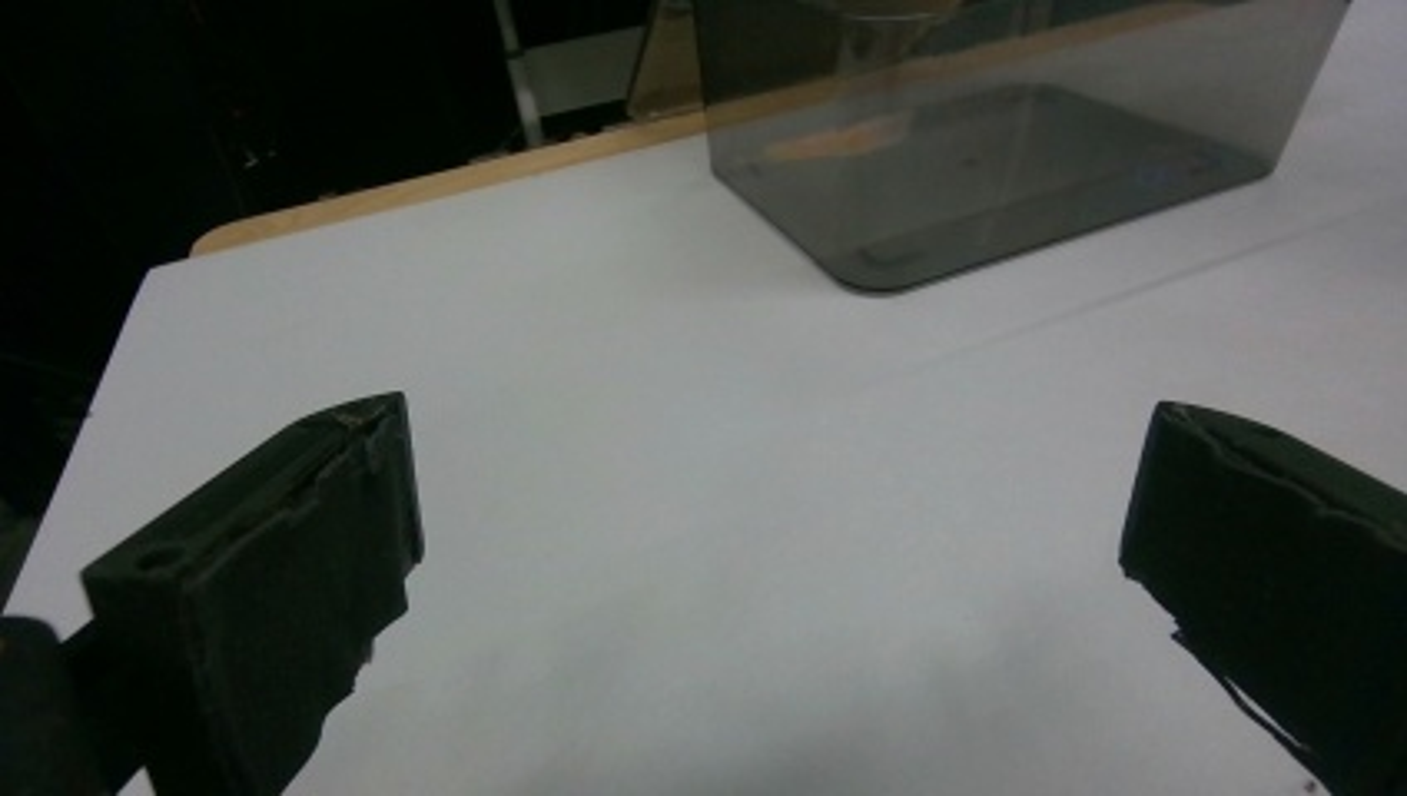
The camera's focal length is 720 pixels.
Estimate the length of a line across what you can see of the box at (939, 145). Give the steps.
Actual span ≈ 25.2 cm
Endpoints: (711, 145), (1282, 145)
Span in pixels = 1282 - 711 = 571 px
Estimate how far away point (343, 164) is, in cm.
163.2
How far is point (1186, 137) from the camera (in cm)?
28.6
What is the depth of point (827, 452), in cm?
21.6
